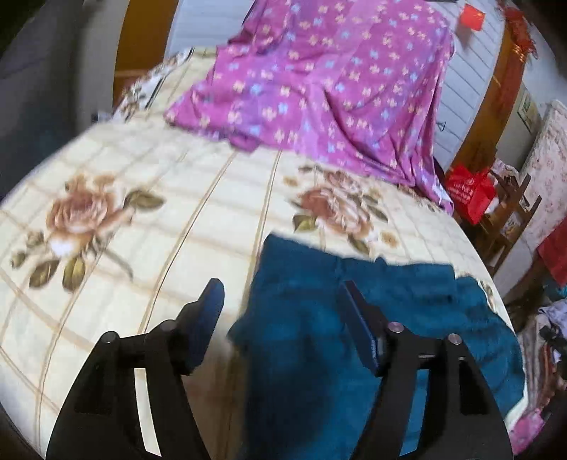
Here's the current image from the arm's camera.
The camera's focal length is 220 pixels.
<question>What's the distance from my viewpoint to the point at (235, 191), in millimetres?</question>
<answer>403</answer>
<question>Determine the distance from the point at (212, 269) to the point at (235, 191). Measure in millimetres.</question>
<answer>183</answer>
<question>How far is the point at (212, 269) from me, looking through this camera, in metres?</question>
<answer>0.269</answer>
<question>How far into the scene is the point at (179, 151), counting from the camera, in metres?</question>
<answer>0.454</answer>
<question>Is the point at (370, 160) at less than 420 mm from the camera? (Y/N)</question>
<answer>N</answer>
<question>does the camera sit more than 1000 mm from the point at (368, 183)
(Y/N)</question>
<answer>N</answer>
